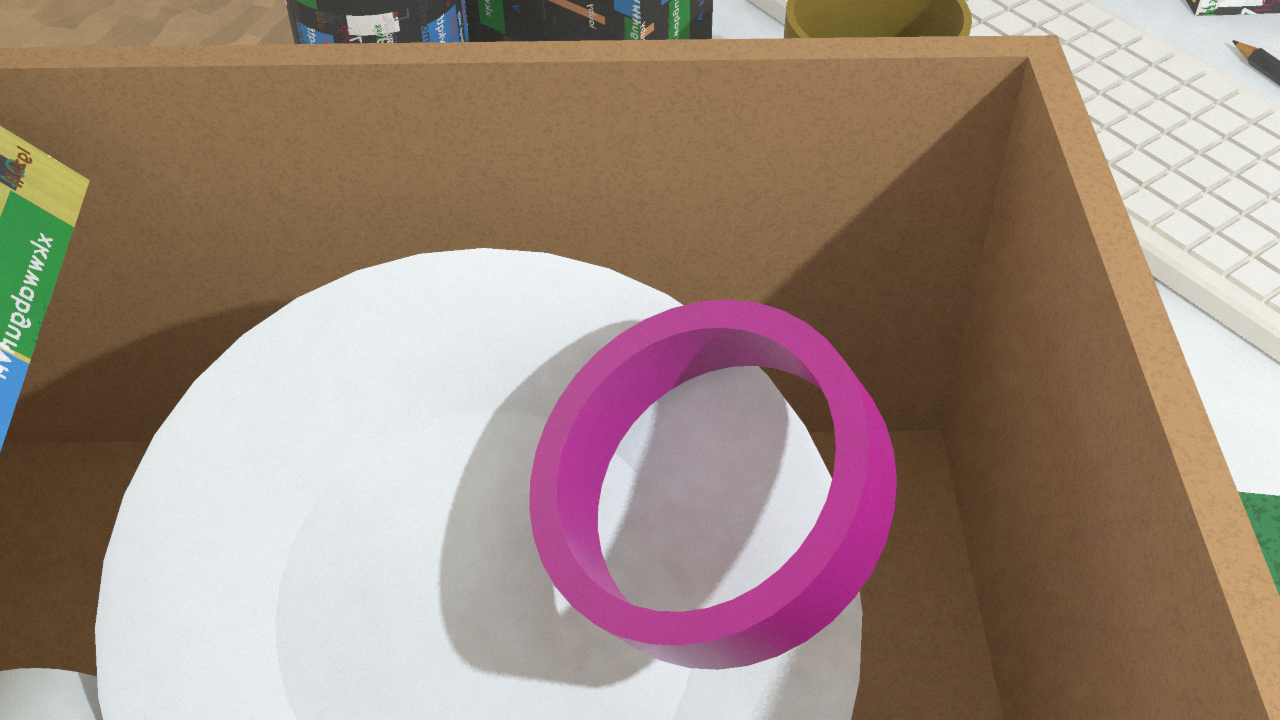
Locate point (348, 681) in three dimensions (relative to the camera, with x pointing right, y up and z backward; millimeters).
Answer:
(-81, -90, -386)

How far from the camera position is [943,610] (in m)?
0.469

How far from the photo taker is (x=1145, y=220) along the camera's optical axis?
588 millimetres

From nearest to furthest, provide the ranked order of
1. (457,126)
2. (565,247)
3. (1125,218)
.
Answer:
1. (1125,218)
2. (457,126)
3. (565,247)

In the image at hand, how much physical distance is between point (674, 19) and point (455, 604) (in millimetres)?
323

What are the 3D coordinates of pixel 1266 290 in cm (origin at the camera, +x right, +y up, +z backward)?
(25.2, 2.8, -55.7)

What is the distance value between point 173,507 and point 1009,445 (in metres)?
0.248

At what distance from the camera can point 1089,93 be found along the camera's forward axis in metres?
0.650

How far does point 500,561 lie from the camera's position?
1.288 ft

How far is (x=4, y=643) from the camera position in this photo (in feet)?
1.516

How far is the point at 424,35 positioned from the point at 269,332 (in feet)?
0.807

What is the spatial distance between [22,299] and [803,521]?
219mm

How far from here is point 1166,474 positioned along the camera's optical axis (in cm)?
30.4

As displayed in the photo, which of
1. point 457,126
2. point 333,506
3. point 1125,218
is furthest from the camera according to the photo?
point 457,126

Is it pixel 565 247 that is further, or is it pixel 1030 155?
pixel 565 247

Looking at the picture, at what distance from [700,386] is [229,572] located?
0.141 m

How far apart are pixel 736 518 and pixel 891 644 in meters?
0.102

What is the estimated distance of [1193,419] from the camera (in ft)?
1.007

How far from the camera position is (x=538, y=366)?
39.6 cm

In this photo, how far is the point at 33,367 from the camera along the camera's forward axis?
49.3 centimetres

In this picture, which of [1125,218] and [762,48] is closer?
[1125,218]

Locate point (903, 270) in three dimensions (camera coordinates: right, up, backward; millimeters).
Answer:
(89, 30, -465)
